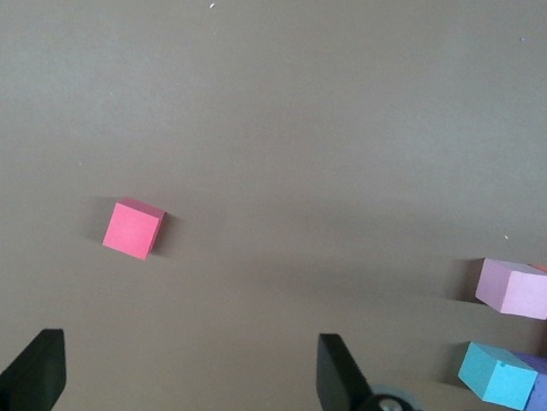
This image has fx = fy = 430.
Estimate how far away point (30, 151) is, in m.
0.602
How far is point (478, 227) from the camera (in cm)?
61.2
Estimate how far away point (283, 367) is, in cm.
63.8
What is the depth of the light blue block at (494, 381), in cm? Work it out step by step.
Actual size ~ 7.7 cm
Edges: (489, 401), (505, 350)
Size in pixels = sqrt((505 - 489)**2 + (401 - 350)**2) = 53 px
Depth = focal length * actual size / size in pixels = 430 * 7.7 / 53 = 62.5 cm
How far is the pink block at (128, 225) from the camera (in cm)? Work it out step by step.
Actual size ~ 6.1 cm
Edges: (111, 219), (156, 236)
Size in pixels = sqrt((156 - 111)**2 + (236 - 219)**2) = 48 px
Depth = focal length * actual size / size in pixels = 430 * 6.1 / 48 = 54.6 cm
